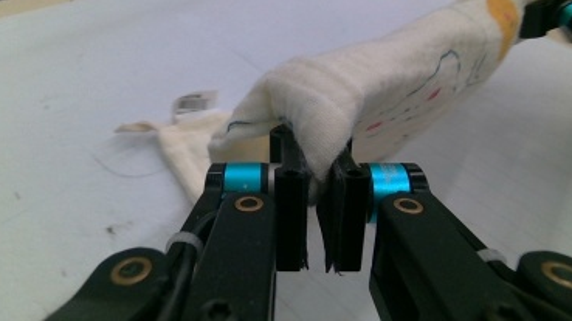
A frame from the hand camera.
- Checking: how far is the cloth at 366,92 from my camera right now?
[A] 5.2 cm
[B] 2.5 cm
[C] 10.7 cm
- [C]
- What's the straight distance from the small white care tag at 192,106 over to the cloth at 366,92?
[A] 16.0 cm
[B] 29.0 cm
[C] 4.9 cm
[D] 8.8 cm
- [A]
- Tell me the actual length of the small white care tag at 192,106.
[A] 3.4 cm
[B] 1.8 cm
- [A]
